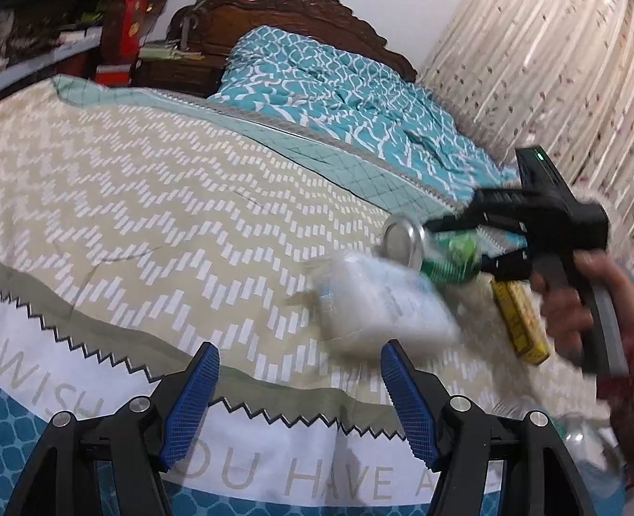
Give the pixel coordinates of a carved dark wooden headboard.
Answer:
[291, 13]

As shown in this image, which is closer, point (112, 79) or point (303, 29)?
point (112, 79)

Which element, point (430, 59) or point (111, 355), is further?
point (430, 59)

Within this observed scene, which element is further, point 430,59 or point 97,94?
point 430,59

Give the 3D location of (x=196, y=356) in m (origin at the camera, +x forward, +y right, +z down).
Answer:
(0.098, -0.045, 0.037)

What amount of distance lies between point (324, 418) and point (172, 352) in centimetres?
8.1

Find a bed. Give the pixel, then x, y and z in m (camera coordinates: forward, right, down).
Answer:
(166,203), at (0.197, -0.113, -0.043)

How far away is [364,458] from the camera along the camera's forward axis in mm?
124

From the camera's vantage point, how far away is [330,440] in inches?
4.77

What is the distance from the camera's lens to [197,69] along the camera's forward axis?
1.225 m

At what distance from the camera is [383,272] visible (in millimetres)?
178

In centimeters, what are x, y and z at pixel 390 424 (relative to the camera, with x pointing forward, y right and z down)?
(14.5, 4.4, 9.5)

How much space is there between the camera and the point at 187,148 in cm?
26.7

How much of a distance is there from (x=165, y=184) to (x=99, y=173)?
0.220ft

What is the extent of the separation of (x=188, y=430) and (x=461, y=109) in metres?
2.154

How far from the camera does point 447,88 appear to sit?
173.9 cm

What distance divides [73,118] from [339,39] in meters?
1.943

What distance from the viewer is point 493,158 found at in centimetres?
144.0

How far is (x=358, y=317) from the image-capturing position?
0.151 meters
